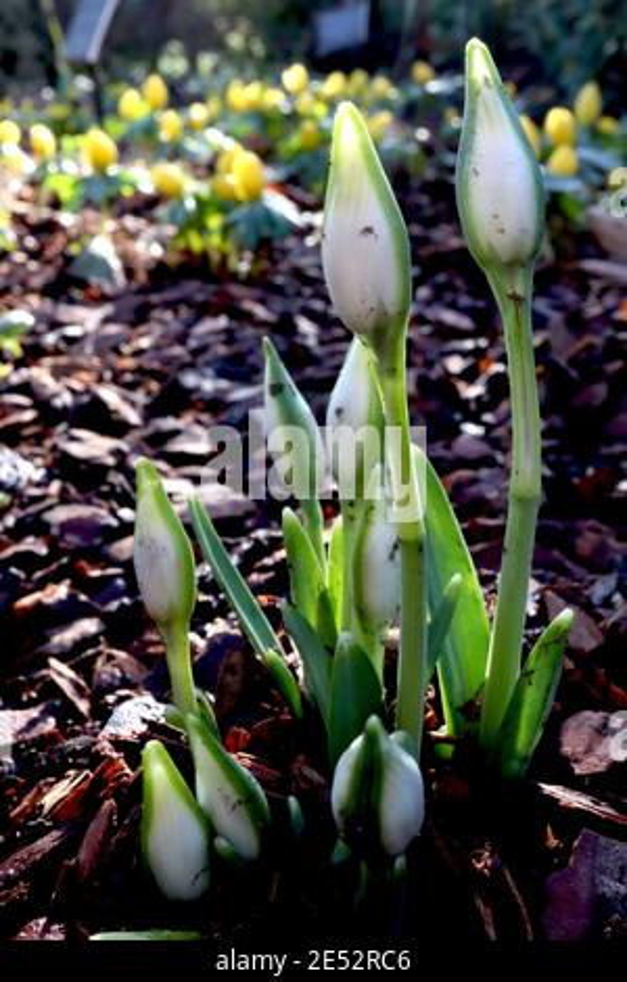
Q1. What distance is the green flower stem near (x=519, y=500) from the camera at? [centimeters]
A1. The camera is separated from the green flower stem near (x=519, y=500) by 23.1 cm.

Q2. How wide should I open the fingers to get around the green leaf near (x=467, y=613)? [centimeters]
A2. The green leaf near (x=467, y=613) measures 0.8 cm across.

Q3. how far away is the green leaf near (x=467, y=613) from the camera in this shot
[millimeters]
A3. The green leaf near (x=467, y=613) appears at a camera distance of 255 mm.

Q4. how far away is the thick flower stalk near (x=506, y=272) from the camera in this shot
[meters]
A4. The thick flower stalk near (x=506, y=272) has a depth from the camera of 0.217 m.

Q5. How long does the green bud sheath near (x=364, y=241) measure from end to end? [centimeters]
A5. Based on the photo, the length of the green bud sheath near (x=364, y=241) is estimated at 3.1 cm.

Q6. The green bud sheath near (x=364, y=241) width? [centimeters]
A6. For the green bud sheath near (x=364, y=241), the width is 1.0 cm.

